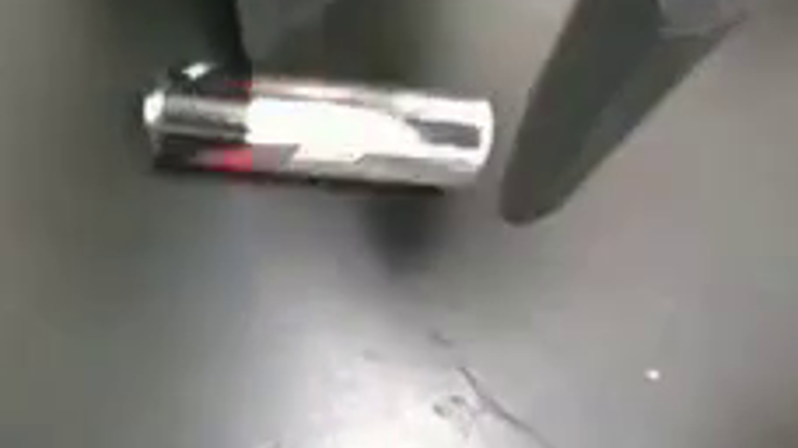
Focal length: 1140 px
Question: Looking at the picture, what's the actual width of the small dark copper-tipped battery seen at (278, 127)?
Answer: around 1.4 cm

Question: What's the span of the small dark copper-tipped battery seen at (278, 127) along its longest direction?
Answer: around 5.1 cm

